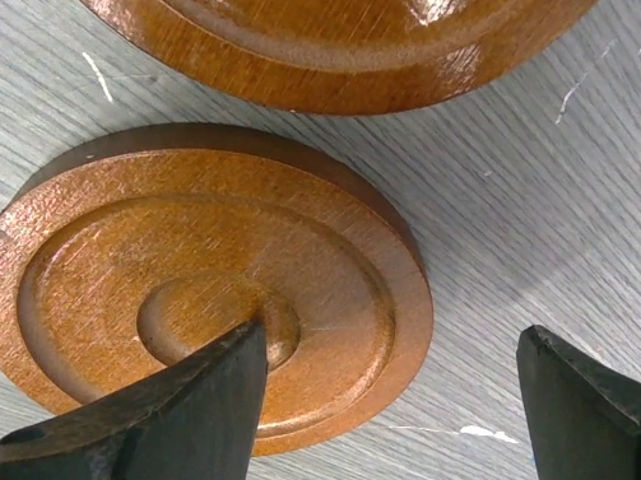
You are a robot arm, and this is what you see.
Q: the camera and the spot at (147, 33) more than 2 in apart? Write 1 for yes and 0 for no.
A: 1
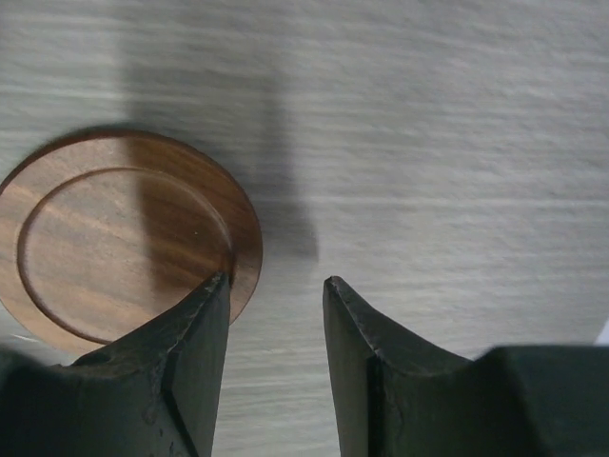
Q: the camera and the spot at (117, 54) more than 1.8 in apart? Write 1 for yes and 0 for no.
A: 1
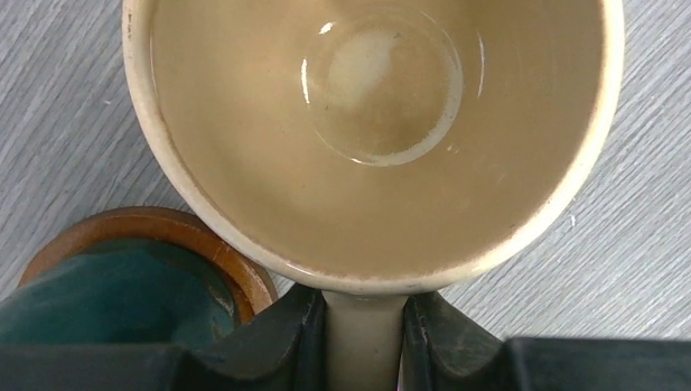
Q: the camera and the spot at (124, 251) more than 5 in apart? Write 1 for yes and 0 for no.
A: 1
